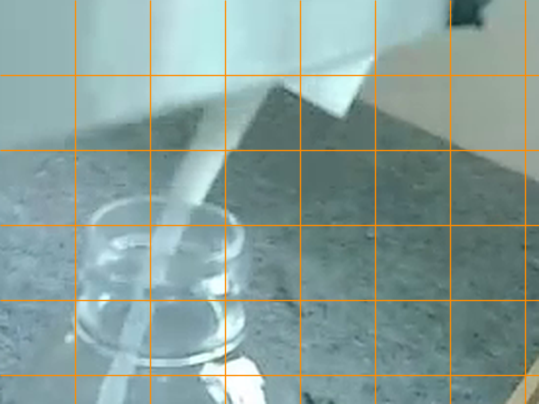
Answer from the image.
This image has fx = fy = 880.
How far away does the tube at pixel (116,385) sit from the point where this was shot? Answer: Roughly 10.3 cm
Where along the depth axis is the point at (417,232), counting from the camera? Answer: Roughly 45.2 cm
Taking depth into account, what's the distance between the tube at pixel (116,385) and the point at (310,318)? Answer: Roughly 28.5 cm
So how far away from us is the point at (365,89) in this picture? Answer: Roughly 57.3 cm
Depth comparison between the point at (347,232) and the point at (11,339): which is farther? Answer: The point at (347,232)
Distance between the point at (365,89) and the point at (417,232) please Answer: Roughly 15.0 cm
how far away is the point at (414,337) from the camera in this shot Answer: Roughly 38.2 cm
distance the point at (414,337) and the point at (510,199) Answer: Roughly 13.9 cm
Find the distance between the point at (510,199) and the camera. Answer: Roughly 49.0 cm
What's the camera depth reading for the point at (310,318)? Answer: Roughly 38.5 cm
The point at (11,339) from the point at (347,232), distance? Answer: Roughly 17.7 cm
